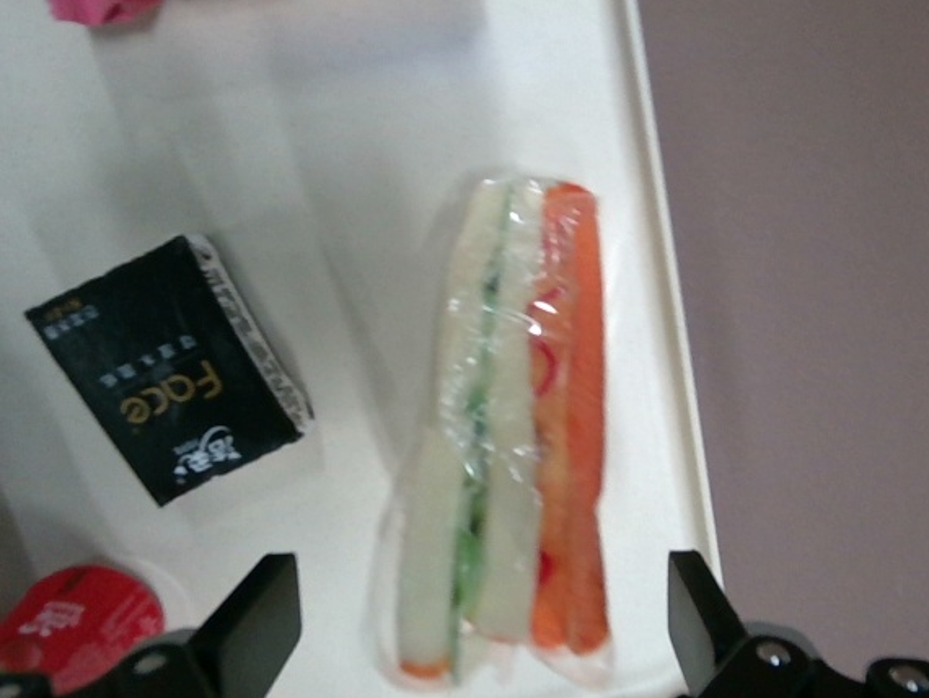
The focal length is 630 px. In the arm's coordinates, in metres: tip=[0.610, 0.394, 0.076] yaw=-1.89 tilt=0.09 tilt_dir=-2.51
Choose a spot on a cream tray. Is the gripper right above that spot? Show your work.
Cream tray: pixel (375, 194)
Spot straight below the gripper: (488, 518)
Error right in the image: about -0.035 m
Error up in the image: about 0.093 m
Image right, in the arm's axes = (cos(yaw), sin(yaw)) = (cos(-1.89), sin(-1.89)) = (-0.314, -0.949)
Image up, in the arm's axes = (-sin(yaw), cos(yaw)) = (0.949, -0.314)
Move = error right * image right + error up * image up = -0.035 * (-0.314, -0.949) + 0.093 * (0.949, -0.314) = (0.099, 0.004) m
Target = tip + move = (0.610, 0.394) + (0.099, 0.004) = (0.709, 0.398) m
Length of the move = sqrt(0.099^2 + 0.004^2) = 0.099 m
Lined up (within 0.02 m)? 0.099 >= 0.02, so no
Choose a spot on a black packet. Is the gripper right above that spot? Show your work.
Black packet: pixel (170, 366)
Spot straight below the gripper: (488, 518)
Error right in the image: about -0.096 m
Error up in the image: about 0.041 m
Image right, in the arm's axes = (cos(yaw), sin(yaw)) = (cos(-1.89), sin(-1.89)) = (-0.314, -0.949)
Image up, in the arm's axes = (-sin(yaw), cos(yaw)) = (0.949, -0.314)
Move = error right * image right + error up * image up = -0.096 * (-0.314, -0.949) + 0.041 * (0.949, -0.314) = (0.069, 0.078) m
Target = tip + move = (0.610, 0.394) + (0.069, 0.078) = (0.679, 0.472) m
Length of the move = sqrt(0.069^2 + 0.078^2) = 0.104 m
Lined up (within 0.02 m)? 0.104 >= 0.02, so no
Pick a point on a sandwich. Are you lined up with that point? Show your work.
Sandwich: pixel (507, 439)
Spot straight below the gripper: (488, 518)
Error right in the image: about 0.005 m
Error up in the image: about 0.022 m
Image right, in the arm's axes = (cos(yaw), sin(yaw)) = (cos(-1.89), sin(-1.89)) = (-0.314, -0.949)
Image up, in the arm's axes = (-sin(yaw), cos(yaw)) = (0.949, -0.314)
Move = error right * image right + error up * image up = 0.005 * (-0.314, -0.949) + 0.022 * (0.949, -0.314) = (0.019, -0.012) m
Target = tip + move = (0.610, 0.394) + (0.019, -0.012) = (0.629, 0.382) m
Length of the move = sqrt(0.019^2 + (-0.012)^2) = 0.022 m
Lined up (within 0.02 m)? 0.022 >= 0.02, so no
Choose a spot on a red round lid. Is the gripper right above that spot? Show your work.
Red round lid: pixel (74, 618)
Spot straight below the gripper: (488, 518)
Error right in the image: about -0.138 m
Error up in the image: about -0.042 m
Image right, in the arm's axes = (cos(yaw), sin(yaw)) = (cos(-1.89), sin(-1.89)) = (-0.314, -0.949)
Image up, in the arm's axes = (-sin(yaw), cos(yaw)) = (0.949, -0.314)
Move = error right * image right + error up * image up = -0.138 * (-0.314, -0.949) + (-0.042) * (0.949, -0.314) = (0.003, 0.144) m
Target = tip + move = (0.610, 0.394) + (0.003, 0.144) = (0.613, 0.538) m
Length of the move = sqrt(0.003^2 + 0.144^2) = 0.144 m
Lined up (within 0.02 m)? 0.144 >= 0.02, so no
